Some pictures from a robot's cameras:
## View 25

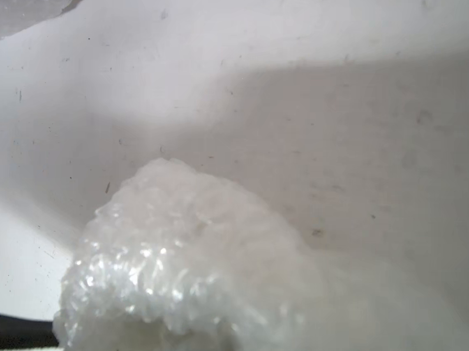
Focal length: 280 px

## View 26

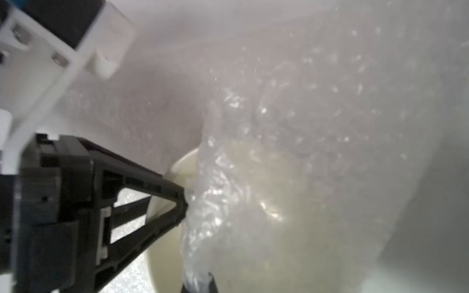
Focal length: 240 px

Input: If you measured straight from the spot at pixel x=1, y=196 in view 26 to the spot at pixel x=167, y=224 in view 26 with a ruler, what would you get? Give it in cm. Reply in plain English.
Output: A straight line from the spot at pixel x=1, y=196 in view 26 to the spot at pixel x=167, y=224 in view 26 would be 8.8 cm long.
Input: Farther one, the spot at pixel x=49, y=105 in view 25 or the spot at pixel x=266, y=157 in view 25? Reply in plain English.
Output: When the spot at pixel x=49, y=105 in view 25 and the spot at pixel x=266, y=157 in view 25 are compared by camera distance, the farther is the spot at pixel x=49, y=105 in view 25.
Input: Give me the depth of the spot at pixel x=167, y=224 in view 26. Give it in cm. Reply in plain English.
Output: The camera sees the spot at pixel x=167, y=224 in view 26 at a depth of 15.2 cm.
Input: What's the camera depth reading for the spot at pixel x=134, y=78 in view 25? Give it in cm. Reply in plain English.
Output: In camera coordinates, the spot at pixel x=134, y=78 in view 25 has a depth of 16.2 cm.
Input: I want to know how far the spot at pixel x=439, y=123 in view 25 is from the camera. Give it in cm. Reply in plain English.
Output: The depth of the spot at pixel x=439, y=123 in view 25 is 9.9 cm.
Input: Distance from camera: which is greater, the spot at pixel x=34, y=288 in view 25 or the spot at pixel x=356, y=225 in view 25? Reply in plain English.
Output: As for the spot at pixel x=34, y=288 in view 25 and the spot at pixel x=356, y=225 in view 25, the farther away is the spot at pixel x=34, y=288 in view 25.
